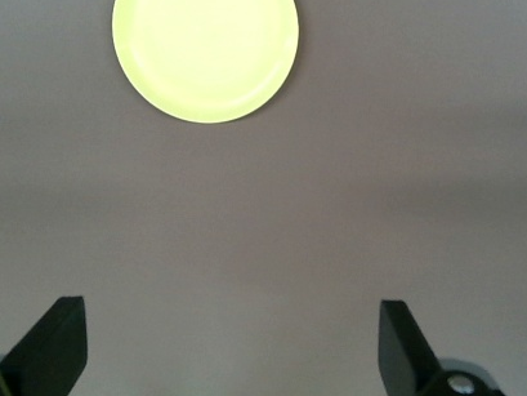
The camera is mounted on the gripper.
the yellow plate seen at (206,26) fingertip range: 0.380 m.
